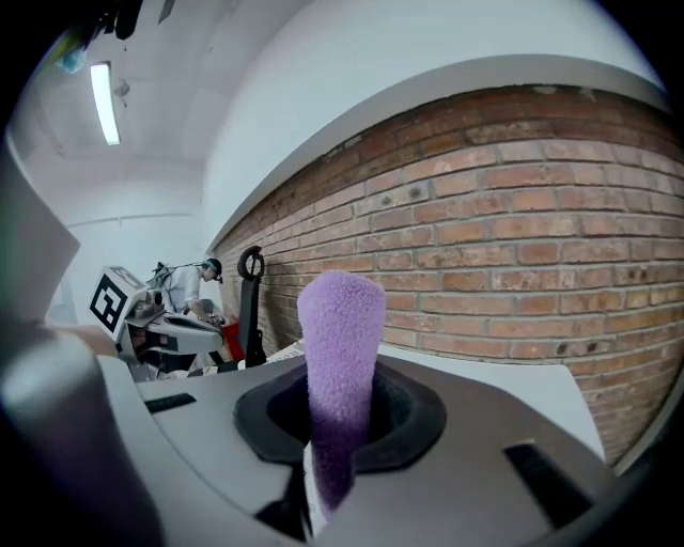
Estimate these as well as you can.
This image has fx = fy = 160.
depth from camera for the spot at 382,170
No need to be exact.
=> 0.43 meters
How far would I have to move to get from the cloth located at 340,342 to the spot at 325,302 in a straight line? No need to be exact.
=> 0.02 meters
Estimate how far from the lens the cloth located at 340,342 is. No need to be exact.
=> 0.07 meters
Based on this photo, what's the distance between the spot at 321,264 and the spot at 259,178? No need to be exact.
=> 0.49 meters
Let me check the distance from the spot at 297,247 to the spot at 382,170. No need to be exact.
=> 0.48 meters
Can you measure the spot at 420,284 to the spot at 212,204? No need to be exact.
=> 2.05 meters
